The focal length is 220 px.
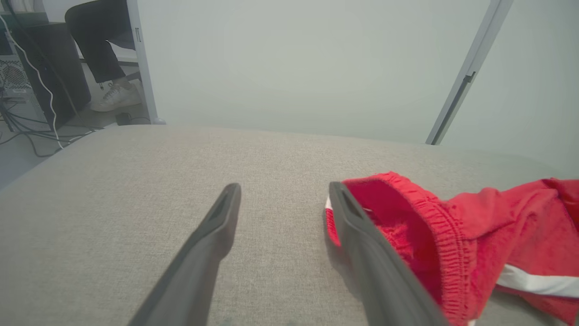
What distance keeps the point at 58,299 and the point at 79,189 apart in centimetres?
14.2

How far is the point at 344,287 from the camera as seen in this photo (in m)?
0.192

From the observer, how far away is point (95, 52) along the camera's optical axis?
1280mm

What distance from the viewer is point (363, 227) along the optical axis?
76 millimetres

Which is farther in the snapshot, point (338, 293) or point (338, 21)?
point (338, 21)

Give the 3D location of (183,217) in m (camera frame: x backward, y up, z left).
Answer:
(-0.233, -0.046, 0.112)

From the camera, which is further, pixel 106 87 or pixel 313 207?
pixel 106 87

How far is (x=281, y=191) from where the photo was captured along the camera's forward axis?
0.926 ft

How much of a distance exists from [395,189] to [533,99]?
1003mm

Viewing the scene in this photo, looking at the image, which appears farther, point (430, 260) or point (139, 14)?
point (139, 14)

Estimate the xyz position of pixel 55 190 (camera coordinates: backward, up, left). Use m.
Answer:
(-0.250, -0.020, 0.276)

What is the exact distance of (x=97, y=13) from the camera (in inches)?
47.49

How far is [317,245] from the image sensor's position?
0.222 metres

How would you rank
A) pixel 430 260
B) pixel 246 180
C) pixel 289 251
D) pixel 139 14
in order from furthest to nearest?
1. pixel 139 14
2. pixel 246 180
3. pixel 289 251
4. pixel 430 260

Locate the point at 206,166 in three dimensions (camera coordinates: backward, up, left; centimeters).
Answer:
(-31.3, 1.0, 11.7)

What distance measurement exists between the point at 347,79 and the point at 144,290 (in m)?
0.704

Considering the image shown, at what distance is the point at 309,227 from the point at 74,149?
0.372 m

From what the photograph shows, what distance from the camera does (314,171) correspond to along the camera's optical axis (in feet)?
1.082

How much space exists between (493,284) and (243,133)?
0.395 metres

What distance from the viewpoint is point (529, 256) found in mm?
182

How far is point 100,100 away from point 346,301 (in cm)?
187.5

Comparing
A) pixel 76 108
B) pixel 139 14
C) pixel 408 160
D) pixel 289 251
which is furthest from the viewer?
pixel 76 108

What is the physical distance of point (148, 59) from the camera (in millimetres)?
626
